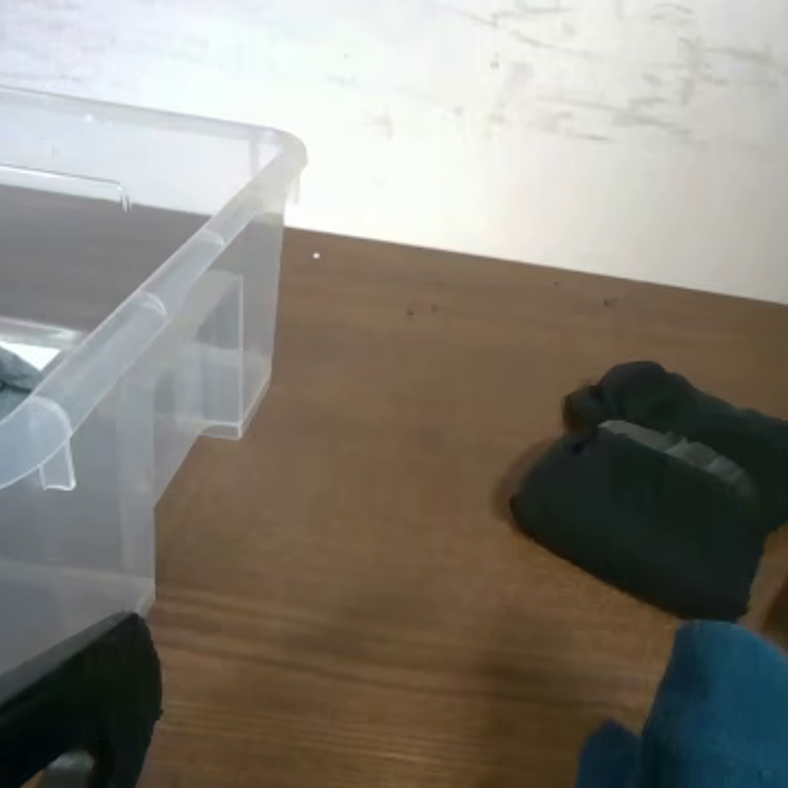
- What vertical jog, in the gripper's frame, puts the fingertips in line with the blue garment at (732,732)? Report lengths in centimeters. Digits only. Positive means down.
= 6.2
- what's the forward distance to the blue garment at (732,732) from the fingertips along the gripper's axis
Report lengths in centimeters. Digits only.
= 3.9
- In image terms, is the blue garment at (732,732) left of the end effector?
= no
